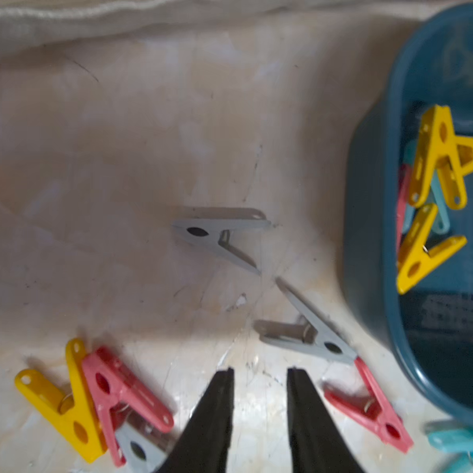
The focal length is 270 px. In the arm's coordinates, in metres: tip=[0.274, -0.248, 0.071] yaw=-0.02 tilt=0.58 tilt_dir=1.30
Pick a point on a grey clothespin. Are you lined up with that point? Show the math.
Grey clothespin: at (310, 332)
Where the gripper would land: (241, 336)
Offset right in the image ≈ 0.040 m
Offset up in the image ≈ 0.002 m
Image right, in the arm's axes = (cos(yaw), sin(yaw)) = (cos(-0.02), sin(-0.02)) = (1.000, -0.020)
Image up, in the arm's axes = (-sin(yaw), cos(yaw)) = (0.020, 1.000)
Move = offset right × image right + offset up × image up = 0.040 × (1.000, -0.020) + 0.002 × (0.020, 1.000) = (0.040, 0.001) m
Target = tip + move = (0.274, -0.248) + (0.040, 0.001) = (0.314, -0.247) m
Length of the move = √(0.040² + 0.001²) = 0.040 m
Lined up (within 0.02 m)? 0.040 ≥ 0.02, so no
